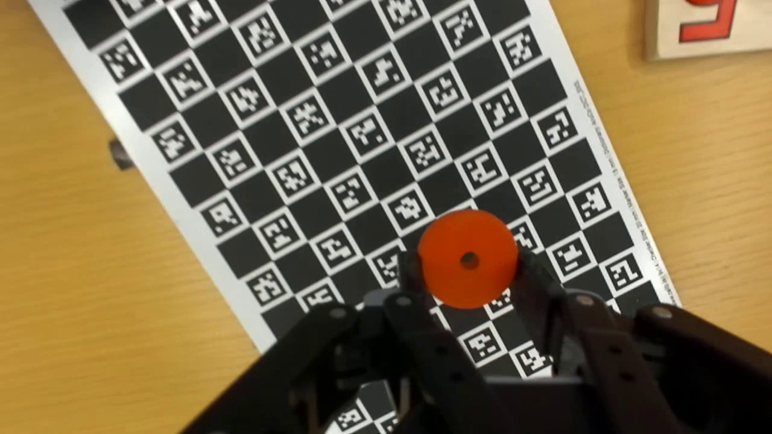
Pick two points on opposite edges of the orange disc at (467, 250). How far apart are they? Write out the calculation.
Actual size ≈ 3.7 cm
Opposite edges: (459, 211), (479, 307)
Size in pixels = √((479 - 459)² + (307 - 211)²) = 98 px
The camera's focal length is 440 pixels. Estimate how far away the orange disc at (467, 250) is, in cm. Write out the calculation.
Depth = focal length · actual size / size in pixels = 440 · 3.7 / 98 = 16.6 cm
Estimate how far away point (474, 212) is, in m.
0.162
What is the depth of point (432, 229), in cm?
16.4
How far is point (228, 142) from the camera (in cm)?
20.6
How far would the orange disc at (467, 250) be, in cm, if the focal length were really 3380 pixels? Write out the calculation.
Depth = focal length · actual size / size in pixels = 3380 · 3.7 / 98 = 127.6 cm
